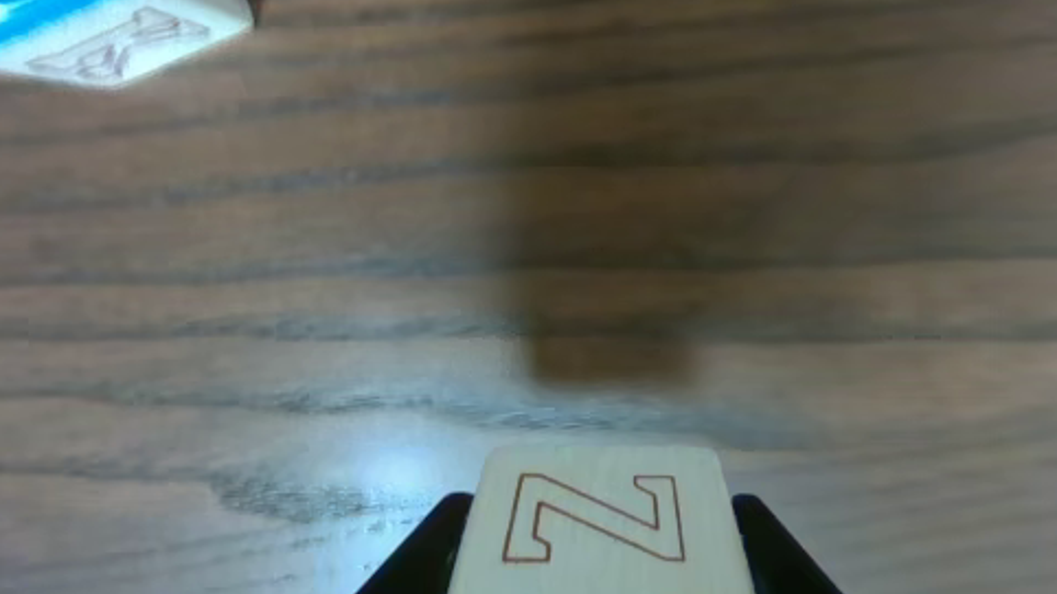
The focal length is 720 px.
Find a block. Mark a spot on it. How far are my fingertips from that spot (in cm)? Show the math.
Where the fingertips would meet: pixel (588, 533), depth ≈ 9.5 cm
Block: pixel (601, 573), depth ≈ 6.9 cm
Ahead = object depth - fingertip depth = 6.9 - 9.5 = -2.6 cm
Right of the fingertips ≈ 0.2 cm
Down from the fingertips ≈ -0.5 cm
Straight-line distance = sqrt(ahead^2 + right^2 + down^2) = sqrt((-2.6)^2 + 0.2^2 + (-0.5)^2) = 2.7 cm
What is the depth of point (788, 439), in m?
0.130
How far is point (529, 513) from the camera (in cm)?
7.7
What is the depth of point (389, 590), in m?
0.067
